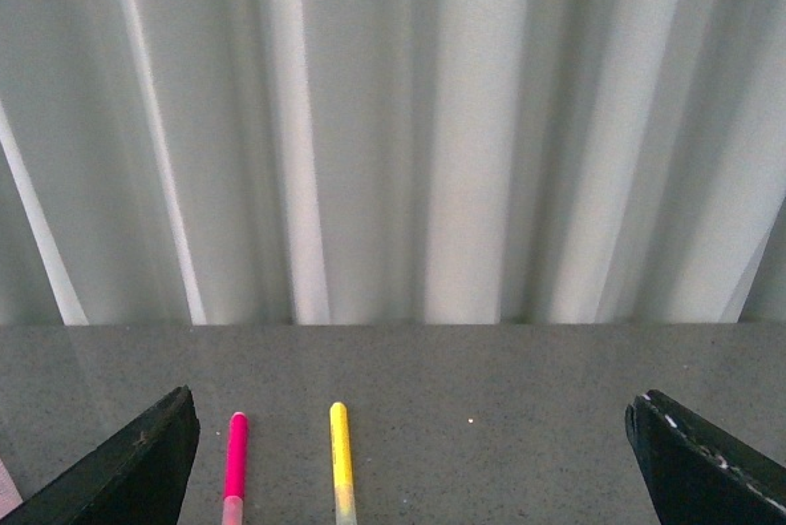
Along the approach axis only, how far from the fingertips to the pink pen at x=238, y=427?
27.6 centimetres
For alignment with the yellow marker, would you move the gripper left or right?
left
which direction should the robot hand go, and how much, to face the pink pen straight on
12.2 centimetres to the left / 28.2 centimetres down
